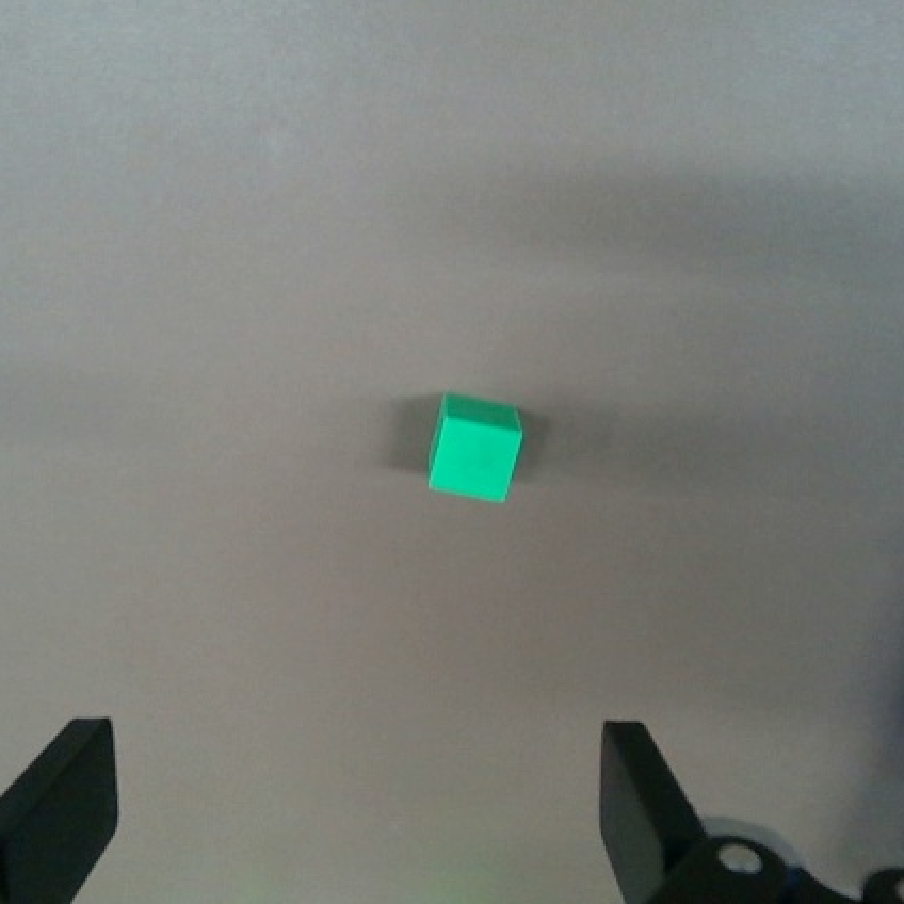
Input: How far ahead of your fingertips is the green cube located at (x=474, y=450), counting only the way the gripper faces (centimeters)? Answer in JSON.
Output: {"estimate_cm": 18.0}
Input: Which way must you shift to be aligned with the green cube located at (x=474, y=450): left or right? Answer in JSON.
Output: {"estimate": "right"}
